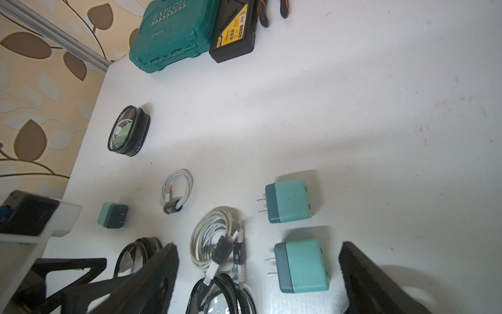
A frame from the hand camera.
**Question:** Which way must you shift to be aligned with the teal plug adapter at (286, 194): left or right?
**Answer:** right

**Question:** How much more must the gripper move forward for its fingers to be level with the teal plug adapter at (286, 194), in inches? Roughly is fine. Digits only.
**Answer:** 4

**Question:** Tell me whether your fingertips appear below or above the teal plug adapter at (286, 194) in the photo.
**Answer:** below

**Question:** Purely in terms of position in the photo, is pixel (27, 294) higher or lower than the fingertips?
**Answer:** lower

